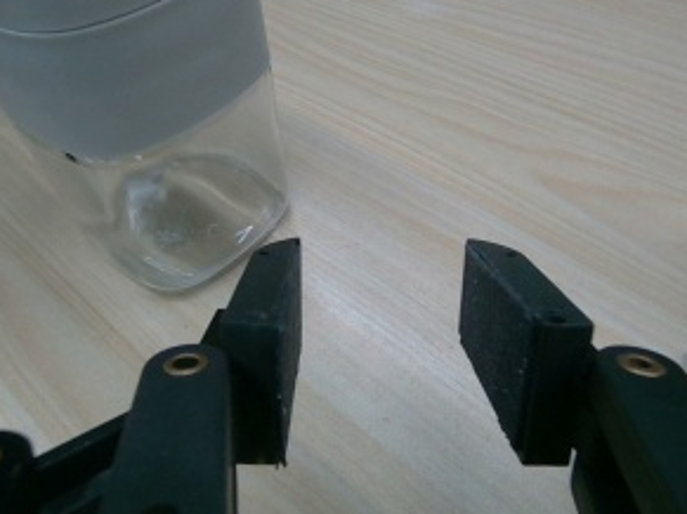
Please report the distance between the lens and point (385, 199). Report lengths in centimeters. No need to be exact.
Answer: 22 centimeters
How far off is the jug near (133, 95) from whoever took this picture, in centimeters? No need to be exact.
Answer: 12 centimeters
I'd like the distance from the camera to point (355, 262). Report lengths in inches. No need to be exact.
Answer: 8 inches
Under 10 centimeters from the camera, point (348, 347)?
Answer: No
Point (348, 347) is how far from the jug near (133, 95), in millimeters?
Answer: 101 millimeters
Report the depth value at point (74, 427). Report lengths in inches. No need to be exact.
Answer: 6 inches
